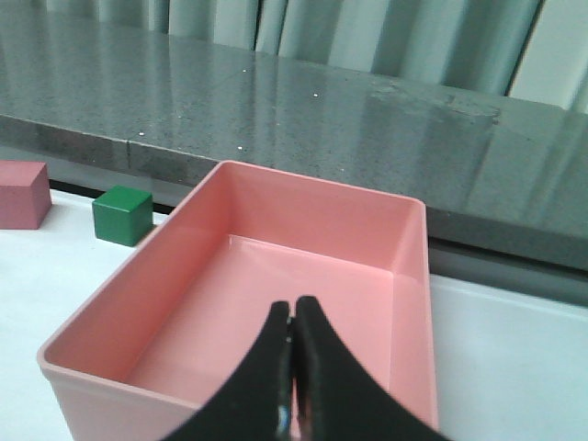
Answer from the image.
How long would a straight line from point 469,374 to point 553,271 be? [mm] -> 182 mm
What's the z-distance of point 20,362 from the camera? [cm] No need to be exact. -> 38 cm
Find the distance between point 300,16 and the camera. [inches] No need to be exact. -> 37 in
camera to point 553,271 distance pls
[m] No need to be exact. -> 0.52 m
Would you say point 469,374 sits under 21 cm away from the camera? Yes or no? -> no
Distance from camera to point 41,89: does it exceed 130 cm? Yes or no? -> no
